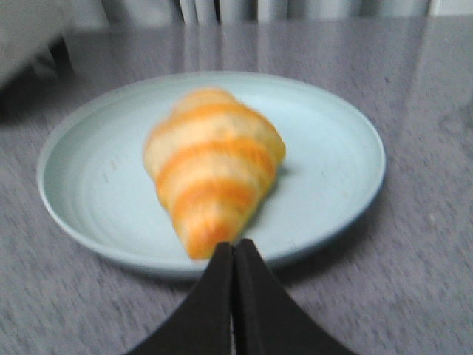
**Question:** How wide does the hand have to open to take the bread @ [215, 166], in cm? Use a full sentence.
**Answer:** The bread @ [215, 166] has a width of 7.5 centimetres.

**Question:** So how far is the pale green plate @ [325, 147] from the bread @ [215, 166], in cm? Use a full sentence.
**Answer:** The distance of the pale green plate @ [325, 147] from the bread @ [215, 166] is about 10.1 centimetres.

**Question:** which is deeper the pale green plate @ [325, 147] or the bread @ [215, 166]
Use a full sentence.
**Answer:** Of the pale green plate @ [325, 147] and the bread @ [215, 166], the more remote from the camera is the pale green plate.

